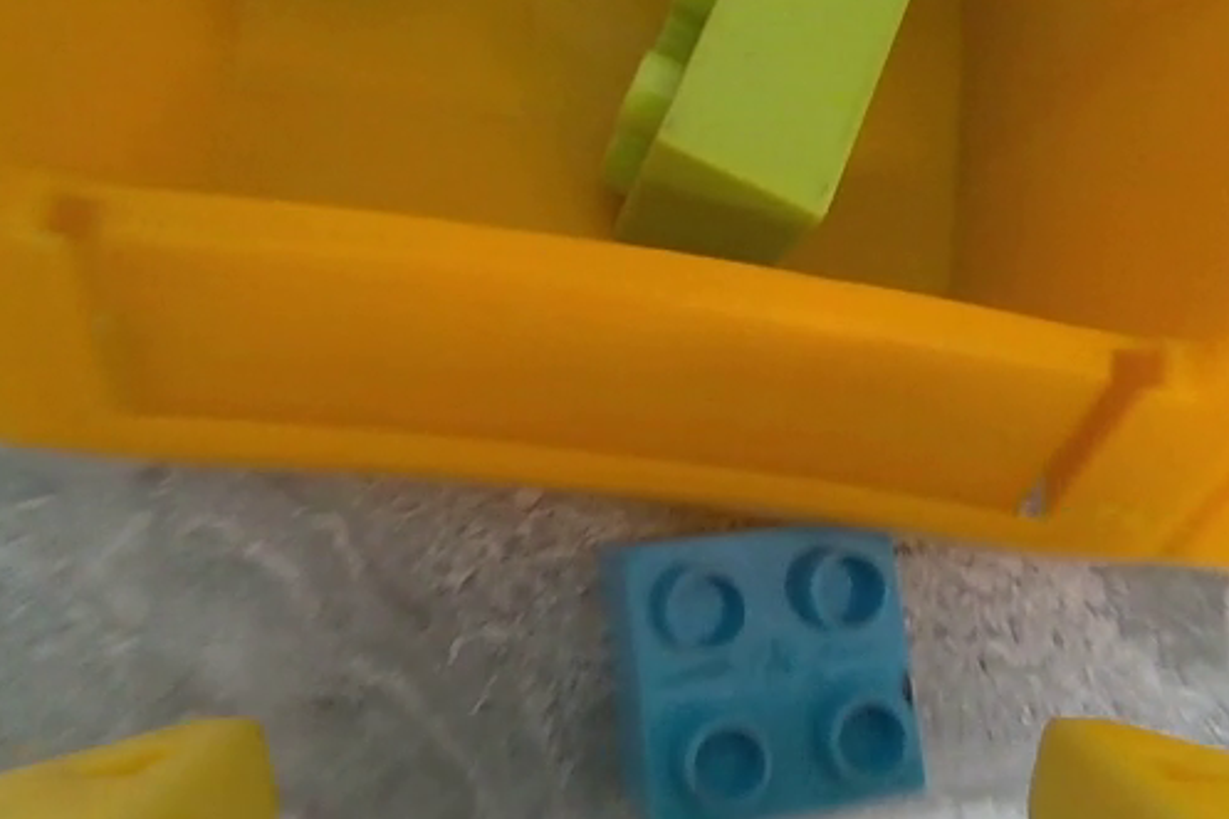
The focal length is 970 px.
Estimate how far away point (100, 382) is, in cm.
7.9
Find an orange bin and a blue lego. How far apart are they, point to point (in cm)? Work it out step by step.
Orange bin: pixel (221, 147), depth ≈ 11.7 cm
Blue lego: pixel (760, 642), depth ≈ 10.6 cm
Gap in the image plane ≈ 8.6 cm
Depth gap = 11.7 − 10.6 = 1.1 cm
Straight-line distance = √(gap in the image plane² + depth gap²) = √(8.6² + 1.1²) = 8.7 cm
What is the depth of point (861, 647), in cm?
10.8
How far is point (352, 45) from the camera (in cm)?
12.2
